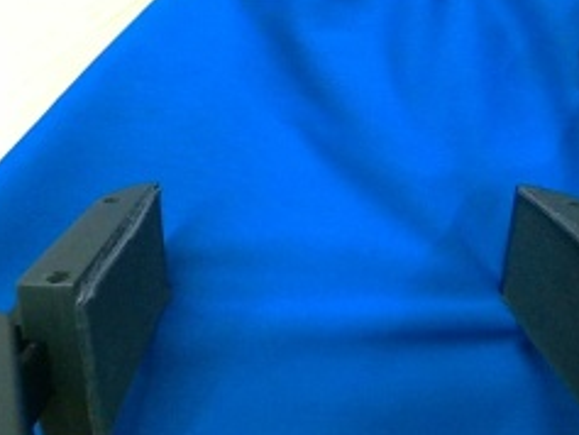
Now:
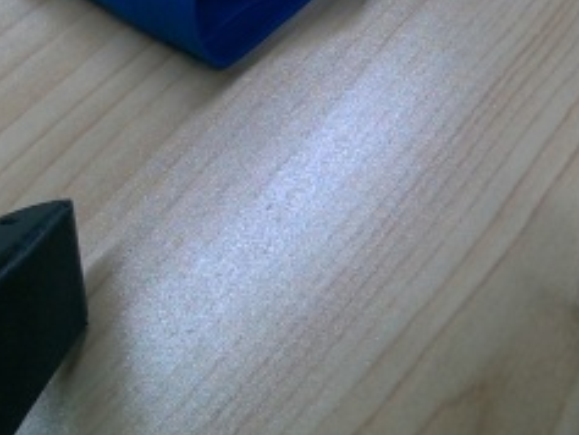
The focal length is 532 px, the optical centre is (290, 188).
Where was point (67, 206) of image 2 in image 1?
on the gripper
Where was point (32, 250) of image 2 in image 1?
on the gripper
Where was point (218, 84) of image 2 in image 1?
out of view
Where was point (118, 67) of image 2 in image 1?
out of view
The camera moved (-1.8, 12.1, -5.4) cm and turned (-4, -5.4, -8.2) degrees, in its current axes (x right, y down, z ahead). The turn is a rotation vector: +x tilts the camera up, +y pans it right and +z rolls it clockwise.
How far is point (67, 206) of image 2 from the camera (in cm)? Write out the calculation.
Match in image 1: it moves with the camera, so can't triangulate
Estimated depth ≈ 8.3 cm
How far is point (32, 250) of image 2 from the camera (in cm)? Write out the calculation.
Match in image 1: it moves with the camera, so can't triangulate
Estimated depth ≈ 7.2 cm
